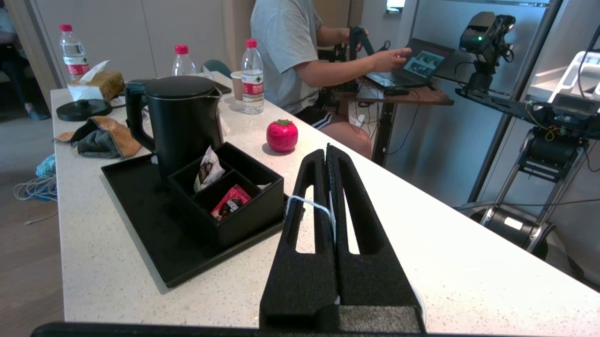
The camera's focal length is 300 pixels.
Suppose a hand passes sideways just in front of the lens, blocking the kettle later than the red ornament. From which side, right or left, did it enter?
Right.
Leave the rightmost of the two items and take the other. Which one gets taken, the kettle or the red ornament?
The kettle.
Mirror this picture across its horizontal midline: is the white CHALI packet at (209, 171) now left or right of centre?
Left.
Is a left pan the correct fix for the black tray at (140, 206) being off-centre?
Yes.
